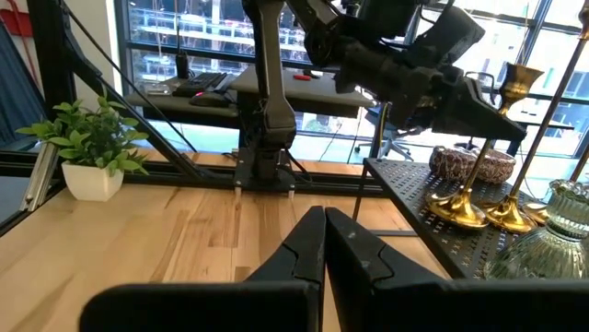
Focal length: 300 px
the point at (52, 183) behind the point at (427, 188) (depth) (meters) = 0.12
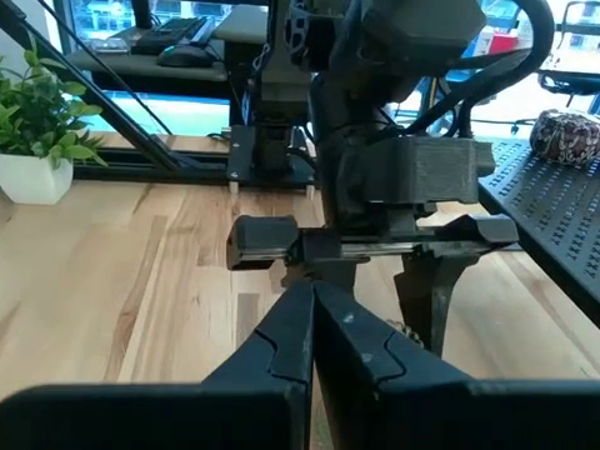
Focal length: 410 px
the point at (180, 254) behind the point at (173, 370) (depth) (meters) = 0.12
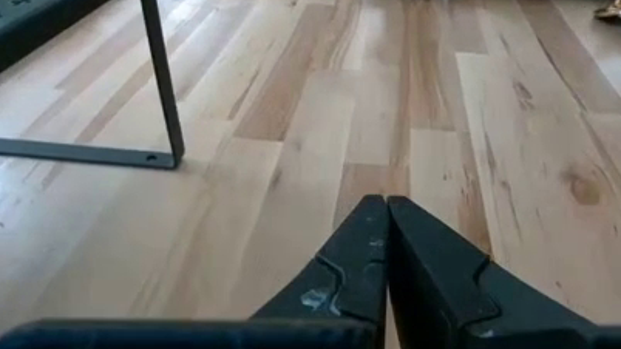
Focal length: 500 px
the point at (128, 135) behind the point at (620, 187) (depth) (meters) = 0.06
